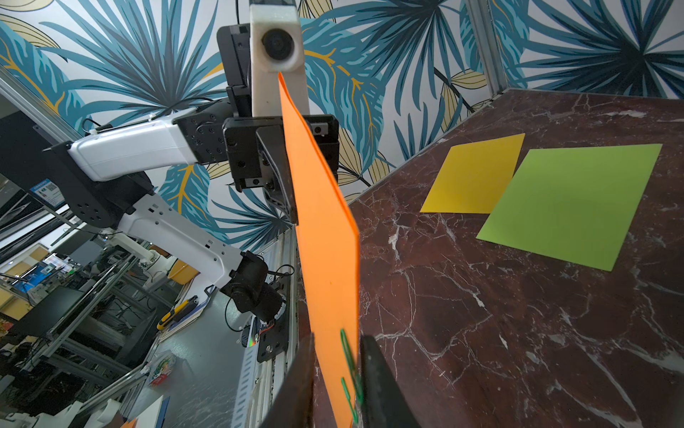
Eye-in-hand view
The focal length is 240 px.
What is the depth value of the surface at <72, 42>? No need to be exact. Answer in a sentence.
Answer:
The surface at <72, 42> sits about 53cm away.
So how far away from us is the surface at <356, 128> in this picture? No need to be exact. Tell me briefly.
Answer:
Roughly 71cm from the viewpoint.
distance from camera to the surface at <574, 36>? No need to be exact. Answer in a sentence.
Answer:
The surface at <574, 36> sits about 46cm away.
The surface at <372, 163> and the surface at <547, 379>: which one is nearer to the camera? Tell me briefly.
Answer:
Should be the surface at <547, 379>.
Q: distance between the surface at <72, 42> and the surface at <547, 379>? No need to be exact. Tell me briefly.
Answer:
Looks like 99cm.
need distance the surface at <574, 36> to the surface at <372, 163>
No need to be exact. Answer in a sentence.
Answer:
It comes to 49cm.
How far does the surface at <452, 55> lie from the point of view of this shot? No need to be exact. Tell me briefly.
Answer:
66cm, roughly.
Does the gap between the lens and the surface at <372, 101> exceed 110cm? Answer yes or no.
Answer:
no
